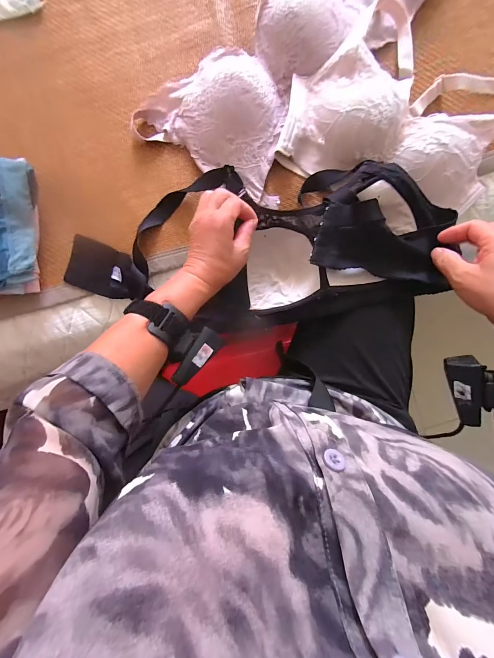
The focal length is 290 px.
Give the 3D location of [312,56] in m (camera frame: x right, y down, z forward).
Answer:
(0.088, -0.366, 0.395)

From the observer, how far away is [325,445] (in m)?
0.158

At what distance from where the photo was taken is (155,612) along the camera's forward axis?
113 millimetres

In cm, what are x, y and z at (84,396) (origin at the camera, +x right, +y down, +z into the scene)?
(-12.8, 5.3, 23.2)

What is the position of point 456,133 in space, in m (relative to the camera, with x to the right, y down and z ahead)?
(0.279, -0.261, 0.392)

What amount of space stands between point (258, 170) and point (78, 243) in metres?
0.279

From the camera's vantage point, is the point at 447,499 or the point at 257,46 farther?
the point at 257,46

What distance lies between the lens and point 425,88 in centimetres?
42.1

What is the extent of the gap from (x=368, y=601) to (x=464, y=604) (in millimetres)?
37

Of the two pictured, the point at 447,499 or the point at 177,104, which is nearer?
the point at 447,499

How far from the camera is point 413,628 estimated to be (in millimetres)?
115

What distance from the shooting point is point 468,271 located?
289mm

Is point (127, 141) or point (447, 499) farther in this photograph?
point (127, 141)

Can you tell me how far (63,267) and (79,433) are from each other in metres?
0.315

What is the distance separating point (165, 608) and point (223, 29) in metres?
0.619

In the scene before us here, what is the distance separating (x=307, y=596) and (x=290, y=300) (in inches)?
12.76

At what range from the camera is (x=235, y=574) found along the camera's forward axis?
120mm

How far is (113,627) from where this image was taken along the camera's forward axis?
10.8cm

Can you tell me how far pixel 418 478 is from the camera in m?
0.144

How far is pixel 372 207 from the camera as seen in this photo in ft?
1.082

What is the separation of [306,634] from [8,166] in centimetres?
52.9
